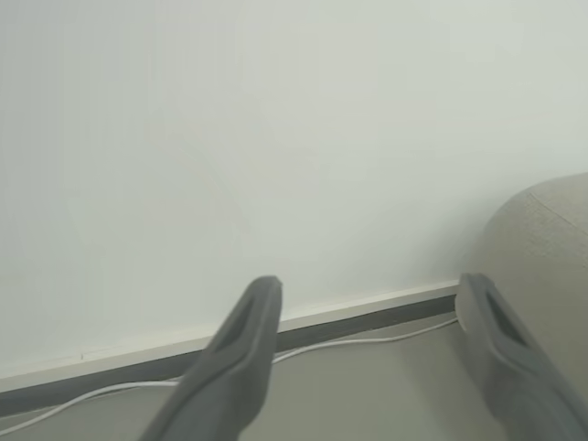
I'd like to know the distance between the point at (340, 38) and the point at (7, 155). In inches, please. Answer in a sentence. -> The point at (340, 38) and the point at (7, 155) are 14.3 inches apart.
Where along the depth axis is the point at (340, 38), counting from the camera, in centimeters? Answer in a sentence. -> Looking through the camera, the point at (340, 38) is about 51.9 centimeters away.
